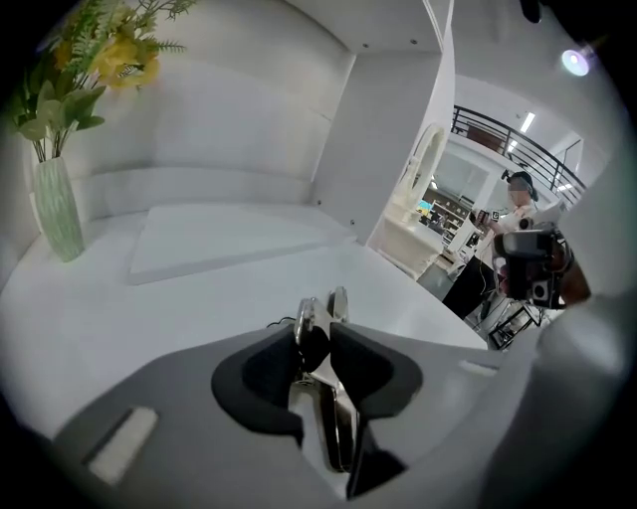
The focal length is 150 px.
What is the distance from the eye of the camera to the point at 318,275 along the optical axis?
0.688 ft

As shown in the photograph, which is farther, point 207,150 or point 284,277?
point 207,150

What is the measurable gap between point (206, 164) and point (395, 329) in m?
0.430

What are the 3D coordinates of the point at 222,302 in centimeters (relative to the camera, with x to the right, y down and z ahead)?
(-8.9, 4.9, 12.8)

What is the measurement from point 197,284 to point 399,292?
296 mm

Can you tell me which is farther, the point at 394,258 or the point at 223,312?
the point at 394,258

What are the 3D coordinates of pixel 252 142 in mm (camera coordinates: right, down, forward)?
(-137, -239, 271)

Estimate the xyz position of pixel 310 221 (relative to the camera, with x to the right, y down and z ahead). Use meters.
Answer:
(-0.012, -0.072, 0.343)

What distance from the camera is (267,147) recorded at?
0.298 m

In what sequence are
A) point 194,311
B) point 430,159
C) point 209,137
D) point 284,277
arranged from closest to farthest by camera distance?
1. point 194,311
2. point 284,277
3. point 209,137
4. point 430,159

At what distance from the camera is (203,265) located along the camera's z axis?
0.484 ft

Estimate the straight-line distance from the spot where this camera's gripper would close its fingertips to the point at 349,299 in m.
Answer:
0.090

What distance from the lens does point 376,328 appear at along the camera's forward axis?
0.163 m

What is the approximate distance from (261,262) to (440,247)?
1.029 m

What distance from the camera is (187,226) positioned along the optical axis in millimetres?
183

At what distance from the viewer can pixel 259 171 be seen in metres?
0.320

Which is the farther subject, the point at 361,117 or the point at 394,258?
the point at 394,258

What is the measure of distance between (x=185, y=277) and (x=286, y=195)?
32.7 cm

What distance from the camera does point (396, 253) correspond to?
879mm

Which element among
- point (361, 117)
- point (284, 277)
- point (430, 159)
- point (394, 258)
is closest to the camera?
point (284, 277)

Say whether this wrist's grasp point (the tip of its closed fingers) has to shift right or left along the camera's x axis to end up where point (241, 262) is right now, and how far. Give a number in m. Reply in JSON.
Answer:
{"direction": "left", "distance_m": 0.101}

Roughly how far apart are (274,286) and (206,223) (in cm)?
15.6

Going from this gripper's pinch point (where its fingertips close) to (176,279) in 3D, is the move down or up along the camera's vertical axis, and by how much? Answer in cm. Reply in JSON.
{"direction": "up", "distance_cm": 2.4}

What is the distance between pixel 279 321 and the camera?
13.3cm

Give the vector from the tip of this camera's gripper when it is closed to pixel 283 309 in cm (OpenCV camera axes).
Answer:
(-4.1, 0.5, 3.6)

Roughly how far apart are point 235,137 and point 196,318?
1.083ft

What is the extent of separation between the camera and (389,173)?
28.3 cm
